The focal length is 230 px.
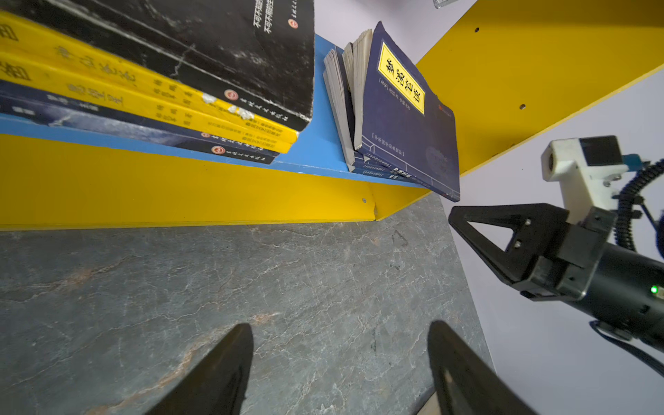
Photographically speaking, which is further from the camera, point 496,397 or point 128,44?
point 128,44

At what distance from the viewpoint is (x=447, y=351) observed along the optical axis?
0.08 m

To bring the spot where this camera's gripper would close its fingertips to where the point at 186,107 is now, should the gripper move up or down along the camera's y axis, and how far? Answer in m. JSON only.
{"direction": "up", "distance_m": 0.096}

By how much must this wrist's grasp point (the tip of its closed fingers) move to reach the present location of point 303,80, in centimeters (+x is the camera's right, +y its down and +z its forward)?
(-1.9, -11.9, 4.3)

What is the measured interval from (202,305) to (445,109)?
0.38m

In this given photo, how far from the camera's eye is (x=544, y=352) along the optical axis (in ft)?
1.57

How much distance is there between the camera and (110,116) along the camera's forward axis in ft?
0.38

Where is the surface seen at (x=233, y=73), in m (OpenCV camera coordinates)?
(-0.049, -0.059, 0.112)

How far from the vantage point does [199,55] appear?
0.10 metres

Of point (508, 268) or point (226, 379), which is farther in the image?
point (508, 268)

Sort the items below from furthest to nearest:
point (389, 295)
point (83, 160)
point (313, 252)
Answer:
point (389, 295) → point (313, 252) → point (83, 160)

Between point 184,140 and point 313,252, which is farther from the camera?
point 313,252

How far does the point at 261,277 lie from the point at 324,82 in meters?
0.23

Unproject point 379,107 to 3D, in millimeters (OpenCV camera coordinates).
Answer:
(42, -87, 224)

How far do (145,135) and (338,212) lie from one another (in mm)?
293

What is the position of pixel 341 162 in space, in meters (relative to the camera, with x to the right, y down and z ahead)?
(0.006, -0.041, 0.242)

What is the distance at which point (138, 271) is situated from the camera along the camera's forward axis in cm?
22.5

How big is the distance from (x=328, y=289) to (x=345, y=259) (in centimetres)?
5.8

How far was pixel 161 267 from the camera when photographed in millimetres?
236

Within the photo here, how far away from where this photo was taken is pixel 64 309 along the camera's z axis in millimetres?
189

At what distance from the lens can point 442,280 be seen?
52.3 cm

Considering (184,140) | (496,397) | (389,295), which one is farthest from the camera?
(389,295)

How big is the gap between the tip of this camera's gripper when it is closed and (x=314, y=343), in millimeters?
237

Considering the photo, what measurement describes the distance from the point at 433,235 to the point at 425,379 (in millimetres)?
290

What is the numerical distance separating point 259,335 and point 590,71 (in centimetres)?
44.1

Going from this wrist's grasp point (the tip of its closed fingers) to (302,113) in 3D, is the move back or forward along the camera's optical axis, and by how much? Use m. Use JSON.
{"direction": "forward", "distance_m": 0.038}

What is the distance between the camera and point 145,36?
9.2 centimetres
